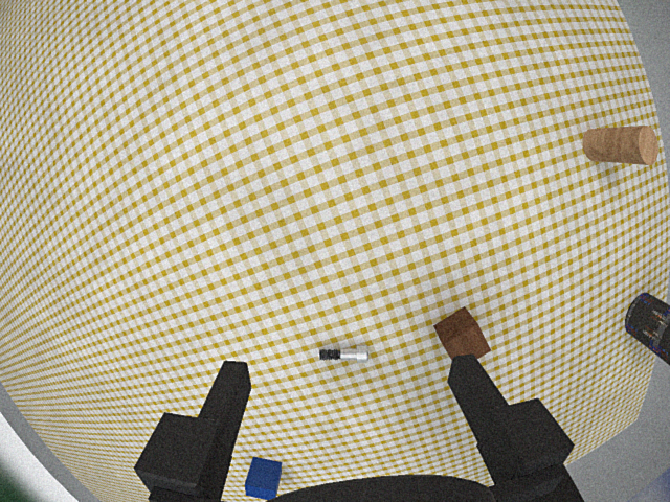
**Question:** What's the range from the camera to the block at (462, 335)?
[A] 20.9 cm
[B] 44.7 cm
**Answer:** [A] 20.9 cm

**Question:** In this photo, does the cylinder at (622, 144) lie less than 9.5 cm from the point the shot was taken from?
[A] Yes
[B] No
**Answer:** [B] No

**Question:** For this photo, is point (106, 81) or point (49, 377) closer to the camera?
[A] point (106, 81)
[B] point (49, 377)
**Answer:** [A] point (106, 81)

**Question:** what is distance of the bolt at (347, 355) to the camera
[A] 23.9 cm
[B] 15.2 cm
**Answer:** [A] 23.9 cm

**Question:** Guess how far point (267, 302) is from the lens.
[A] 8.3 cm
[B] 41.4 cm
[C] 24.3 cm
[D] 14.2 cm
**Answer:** [C] 24.3 cm

